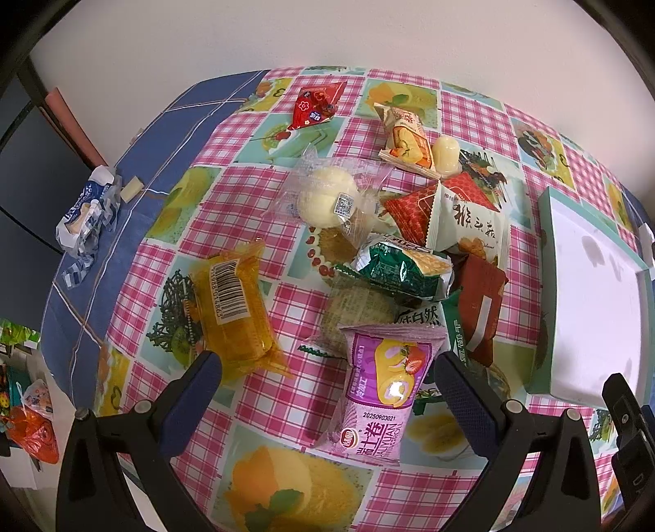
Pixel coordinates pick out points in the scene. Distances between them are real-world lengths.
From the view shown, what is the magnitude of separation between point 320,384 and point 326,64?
19.87 inches

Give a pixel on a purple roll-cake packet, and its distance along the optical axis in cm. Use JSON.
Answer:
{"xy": [378, 388], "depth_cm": 12.5}

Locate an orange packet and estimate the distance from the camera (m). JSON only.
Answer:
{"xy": [235, 311], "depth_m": 0.156}

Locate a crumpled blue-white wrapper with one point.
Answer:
(84,215)

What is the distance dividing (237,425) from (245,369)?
0.06m

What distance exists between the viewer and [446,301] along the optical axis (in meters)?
0.15

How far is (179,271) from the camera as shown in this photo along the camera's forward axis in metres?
0.22

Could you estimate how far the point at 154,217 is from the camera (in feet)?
0.83

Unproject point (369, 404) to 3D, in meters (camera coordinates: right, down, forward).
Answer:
(0.024, 0.068, 0.126)

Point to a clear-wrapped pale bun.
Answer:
(325, 198)

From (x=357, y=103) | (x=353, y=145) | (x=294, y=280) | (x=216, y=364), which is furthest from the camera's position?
(x=357, y=103)

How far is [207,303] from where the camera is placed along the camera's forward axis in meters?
0.16

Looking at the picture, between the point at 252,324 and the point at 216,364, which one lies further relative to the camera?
the point at 252,324

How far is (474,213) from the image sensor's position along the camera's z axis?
0.601ft

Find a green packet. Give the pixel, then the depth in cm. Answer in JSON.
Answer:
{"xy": [403, 272], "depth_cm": 15.1}

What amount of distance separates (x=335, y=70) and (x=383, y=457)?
52.2 cm

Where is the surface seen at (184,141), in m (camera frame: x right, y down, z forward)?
(-0.226, -0.223, 0.309)

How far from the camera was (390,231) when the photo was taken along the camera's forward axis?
21.5 centimetres

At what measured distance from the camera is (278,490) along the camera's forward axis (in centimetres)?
14.3

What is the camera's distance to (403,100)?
11.14 inches

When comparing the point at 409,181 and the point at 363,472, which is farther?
the point at 409,181

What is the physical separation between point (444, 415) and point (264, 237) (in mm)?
215
